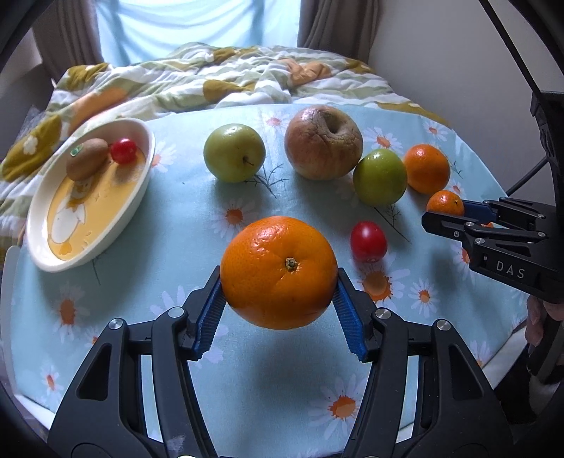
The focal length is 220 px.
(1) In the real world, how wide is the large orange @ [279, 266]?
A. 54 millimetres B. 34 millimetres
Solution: A
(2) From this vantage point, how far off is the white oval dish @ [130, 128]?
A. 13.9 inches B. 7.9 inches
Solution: B
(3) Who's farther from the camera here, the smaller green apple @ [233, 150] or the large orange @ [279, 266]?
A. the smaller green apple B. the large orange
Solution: A
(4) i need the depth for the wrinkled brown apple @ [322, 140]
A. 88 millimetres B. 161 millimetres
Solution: B
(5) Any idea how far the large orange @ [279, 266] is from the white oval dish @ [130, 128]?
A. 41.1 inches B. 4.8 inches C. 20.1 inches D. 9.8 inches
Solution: D
